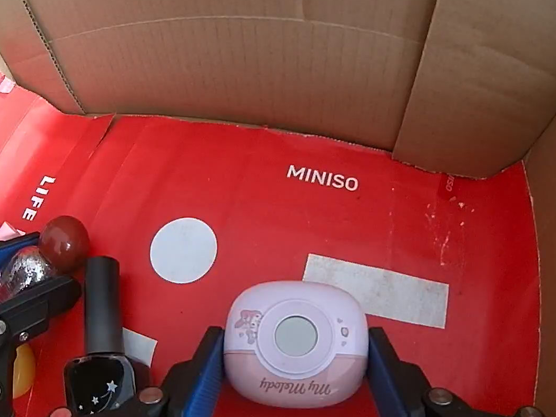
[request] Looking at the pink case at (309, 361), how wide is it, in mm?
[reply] 48
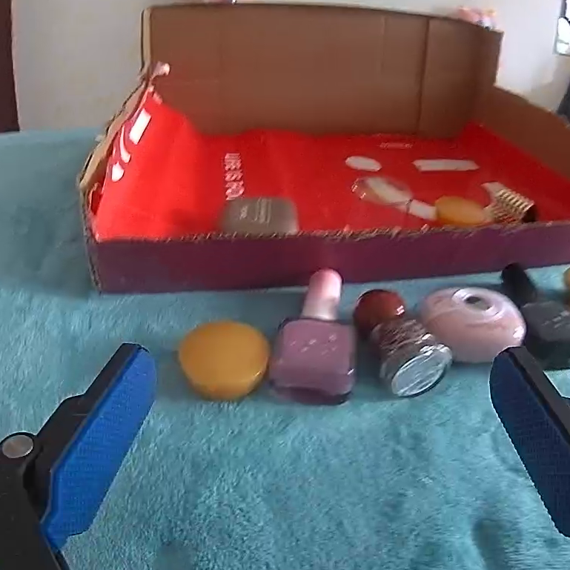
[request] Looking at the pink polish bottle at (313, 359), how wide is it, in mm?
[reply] 33
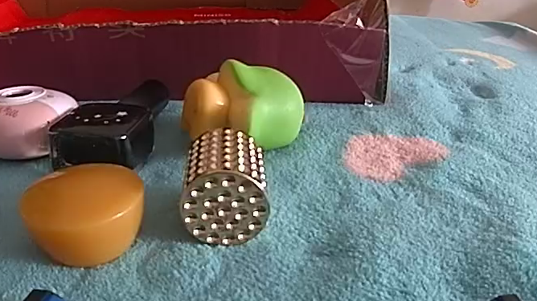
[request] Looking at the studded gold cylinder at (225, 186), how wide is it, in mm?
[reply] 22
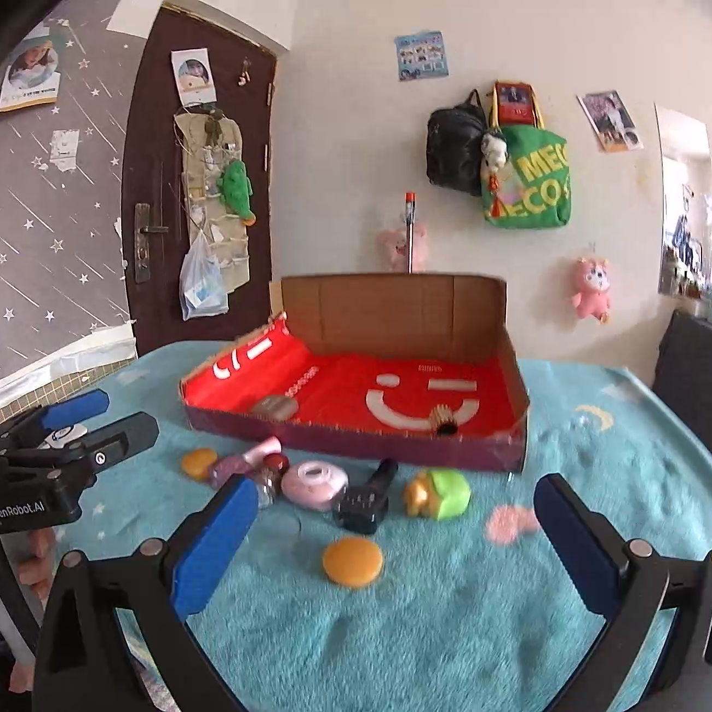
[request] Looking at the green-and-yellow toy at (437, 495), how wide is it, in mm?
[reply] 50
